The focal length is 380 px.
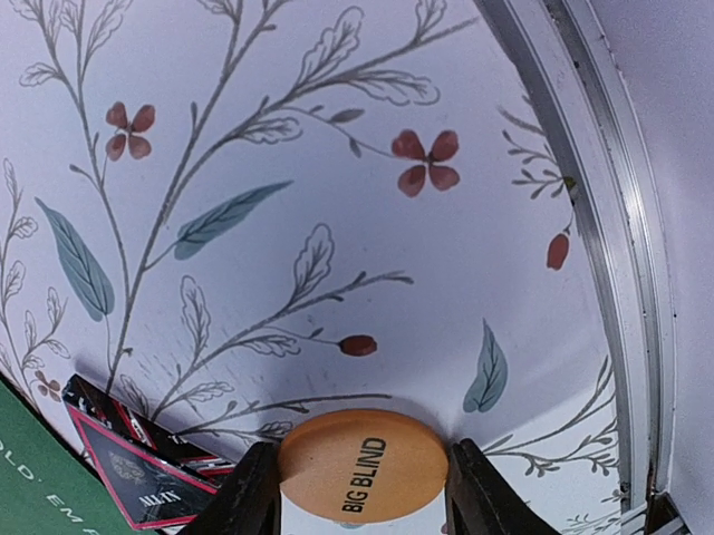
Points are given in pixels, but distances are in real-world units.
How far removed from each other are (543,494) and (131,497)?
138mm

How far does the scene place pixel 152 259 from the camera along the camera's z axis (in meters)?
0.076

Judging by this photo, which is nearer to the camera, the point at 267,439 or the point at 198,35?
the point at 198,35

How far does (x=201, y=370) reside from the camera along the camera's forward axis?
3.35 inches

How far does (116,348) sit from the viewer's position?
83 mm

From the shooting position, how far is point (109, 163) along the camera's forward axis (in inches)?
2.70

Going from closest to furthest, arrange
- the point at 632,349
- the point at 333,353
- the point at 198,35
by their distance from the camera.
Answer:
the point at 198,35
the point at 333,353
the point at 632,349

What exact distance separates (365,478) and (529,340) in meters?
0.055

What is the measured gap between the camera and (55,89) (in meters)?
0.062

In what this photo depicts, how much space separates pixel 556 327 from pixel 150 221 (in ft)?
0.315

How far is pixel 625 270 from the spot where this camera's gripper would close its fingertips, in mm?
96

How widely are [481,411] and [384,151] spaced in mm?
69

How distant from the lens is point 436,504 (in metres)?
0.104

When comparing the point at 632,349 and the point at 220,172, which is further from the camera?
the point at 632,349

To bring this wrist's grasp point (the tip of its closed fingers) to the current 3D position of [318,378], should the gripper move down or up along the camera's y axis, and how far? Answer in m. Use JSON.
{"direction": "up", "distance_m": 0.026}

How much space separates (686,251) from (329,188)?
15.5cm

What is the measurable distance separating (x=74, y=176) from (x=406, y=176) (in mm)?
75

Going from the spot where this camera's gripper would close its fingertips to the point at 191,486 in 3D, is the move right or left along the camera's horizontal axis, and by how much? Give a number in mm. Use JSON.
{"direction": "left", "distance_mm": 48}

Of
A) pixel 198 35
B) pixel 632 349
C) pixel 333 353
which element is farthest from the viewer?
pixel 632 349

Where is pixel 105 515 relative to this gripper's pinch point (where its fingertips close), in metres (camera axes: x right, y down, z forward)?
(-0.105, 0.050, 0.015)

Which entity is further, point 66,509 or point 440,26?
point 66,509

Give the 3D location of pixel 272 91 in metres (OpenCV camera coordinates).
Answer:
(-0.016, -0.033, 0.066)

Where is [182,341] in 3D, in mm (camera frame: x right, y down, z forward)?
(-42, 18, 82)

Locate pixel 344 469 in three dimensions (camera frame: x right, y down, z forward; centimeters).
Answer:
(-0.4, 5.3, 8.9)

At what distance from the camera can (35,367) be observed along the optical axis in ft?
0.282

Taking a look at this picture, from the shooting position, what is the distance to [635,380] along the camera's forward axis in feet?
0.370

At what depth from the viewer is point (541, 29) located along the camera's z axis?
76 millimetres
